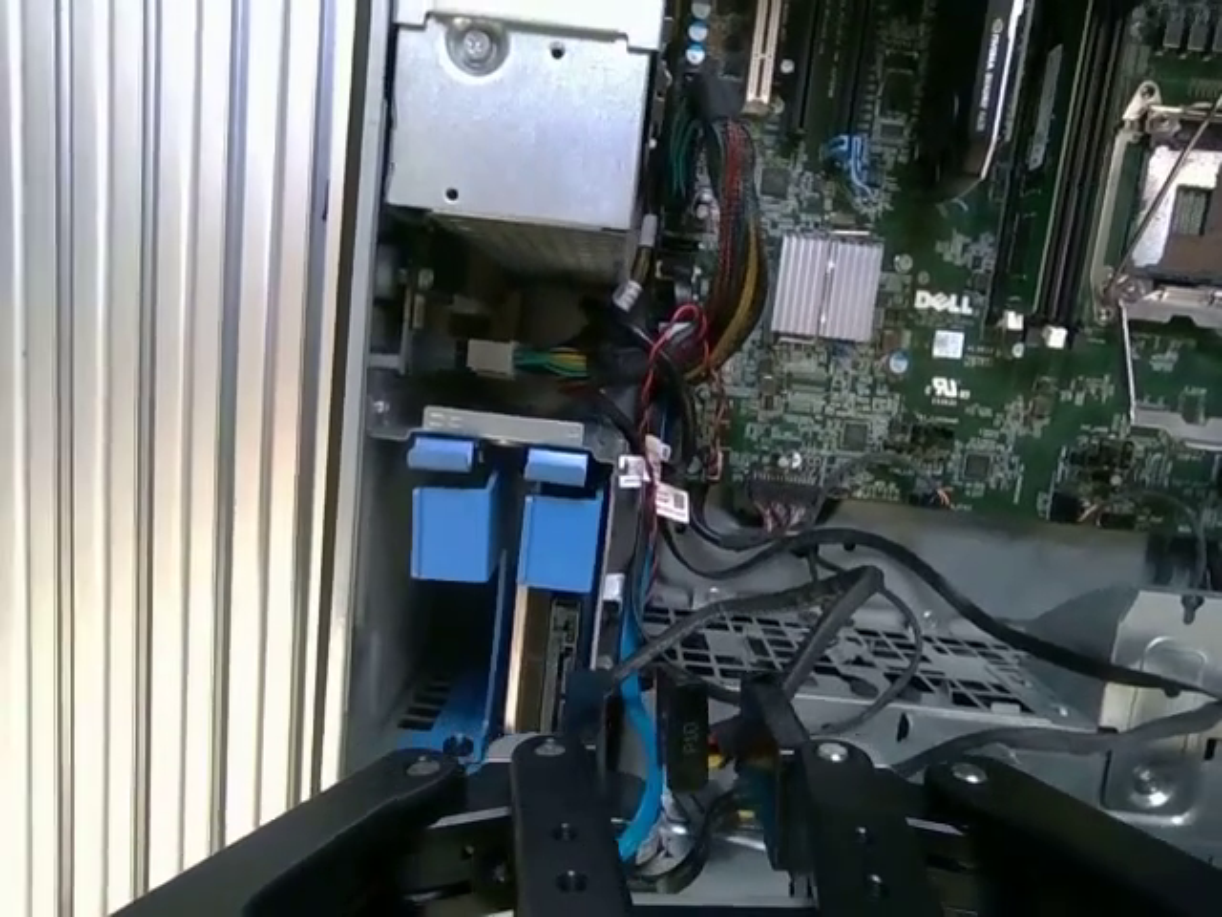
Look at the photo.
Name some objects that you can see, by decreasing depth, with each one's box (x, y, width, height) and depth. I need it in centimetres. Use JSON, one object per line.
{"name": "black cable", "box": [808, 554, 118, 183], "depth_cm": 36.3}
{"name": "black cable", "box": [663, 523, 135, 58], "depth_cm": 35.1}
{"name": "black cable", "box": [691, 485, 98, 67], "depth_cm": 35.0}
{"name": "green circuit board", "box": [722, 2, 500, 525], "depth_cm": 34.9}
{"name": "ribbed metal panel", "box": [0, 0, 355, 917], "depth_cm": 33.9}
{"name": "ribbed metal panel", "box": [769, 235, 115, 107], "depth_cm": 33.0}
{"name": "multicolored wire bundle", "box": [514, 348, 74, 30], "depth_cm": 27.7}
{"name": "black cable", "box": [607, 308, 90, 160], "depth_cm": 26.7}
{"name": "black cable", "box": [892, 701, 330, 77], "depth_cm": 24.5}
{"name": "ribbed metal panel", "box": [441, 216, 189, 67], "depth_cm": 24.4}
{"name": "silver metal power supply", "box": [386, 0, 278, 279], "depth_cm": 18.7}

